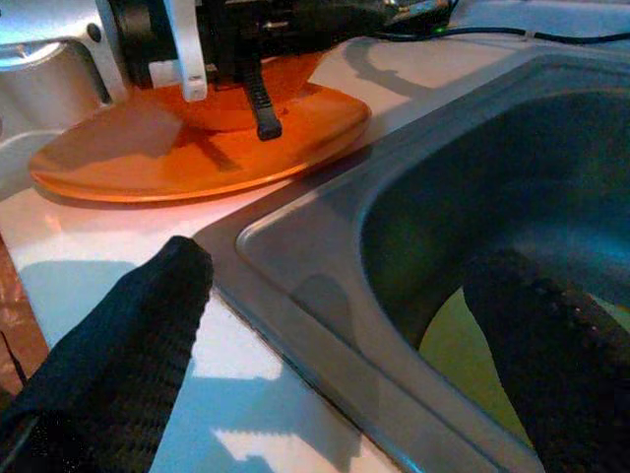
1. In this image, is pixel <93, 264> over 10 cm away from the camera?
yes
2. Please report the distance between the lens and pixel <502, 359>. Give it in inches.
3.4 in
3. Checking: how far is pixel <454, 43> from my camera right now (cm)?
47.6 cm
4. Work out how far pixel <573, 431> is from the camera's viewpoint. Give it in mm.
66 mm
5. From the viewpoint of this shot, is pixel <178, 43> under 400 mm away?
yes
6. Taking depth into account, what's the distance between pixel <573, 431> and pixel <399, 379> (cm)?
7.7 cm
